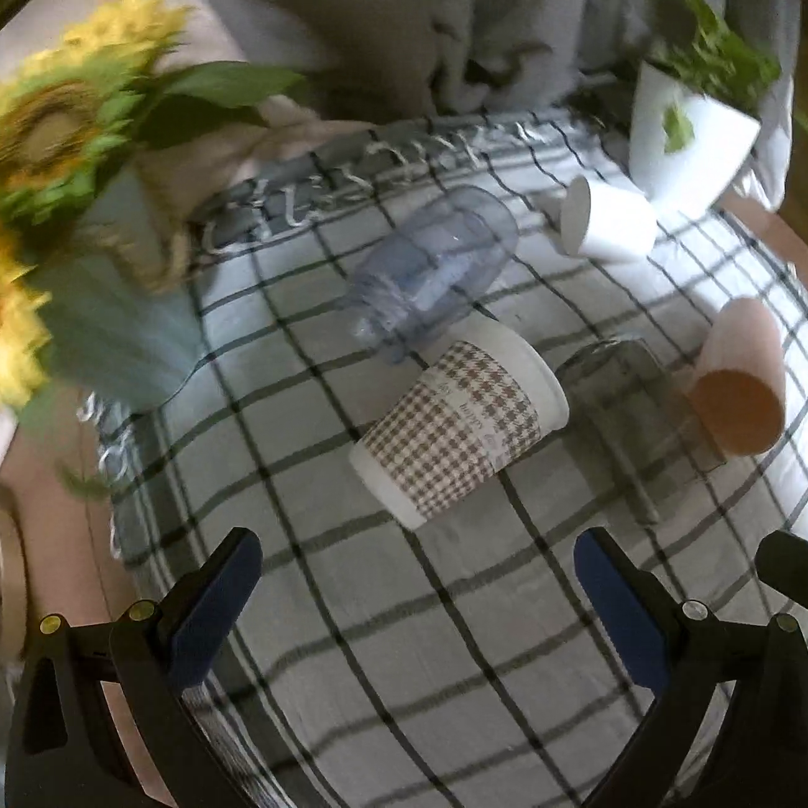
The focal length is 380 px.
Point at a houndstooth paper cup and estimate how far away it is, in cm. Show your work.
Location: (459, 423)
Edges: (361, 480), (538, 354)
Apparent size = sqrt((538 - 361)^2 + (480 - 354)^2) = 217 px
Real size ≈ 9.6 cm
Distance from the camera = focal length * real size / apparent size = 380 * 9.6 / 217 = 16.8 cm
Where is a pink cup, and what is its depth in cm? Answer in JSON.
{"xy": [739, 386], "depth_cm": 16.9}
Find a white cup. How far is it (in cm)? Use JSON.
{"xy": [608, 217], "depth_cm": 22.4}
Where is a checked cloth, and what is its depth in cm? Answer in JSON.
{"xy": [422, 621], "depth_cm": 18.2}
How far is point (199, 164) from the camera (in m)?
0.23
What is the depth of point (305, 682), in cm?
16.8
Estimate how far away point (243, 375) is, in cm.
24.7
